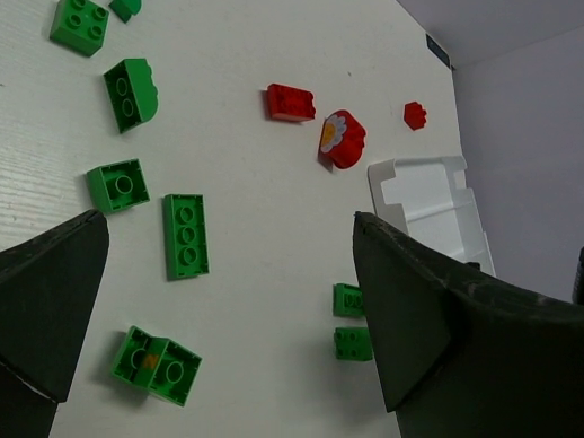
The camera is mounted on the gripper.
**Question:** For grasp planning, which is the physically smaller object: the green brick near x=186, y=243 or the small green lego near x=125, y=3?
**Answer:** the small green lego

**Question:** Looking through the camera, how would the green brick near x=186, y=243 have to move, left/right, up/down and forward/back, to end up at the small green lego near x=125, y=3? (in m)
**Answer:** 0.047 m left / 0.185 m up / 0.001 m back

